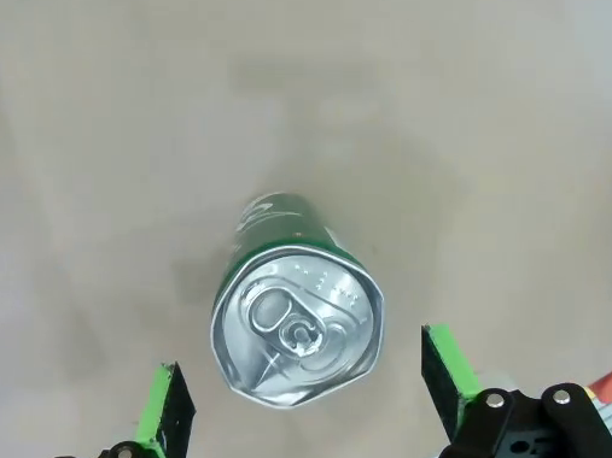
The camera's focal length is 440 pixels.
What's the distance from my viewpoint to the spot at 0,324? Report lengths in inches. 10.3 inches.
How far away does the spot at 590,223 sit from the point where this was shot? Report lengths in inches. 10.7 inches.
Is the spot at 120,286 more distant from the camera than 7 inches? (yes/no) Yes.
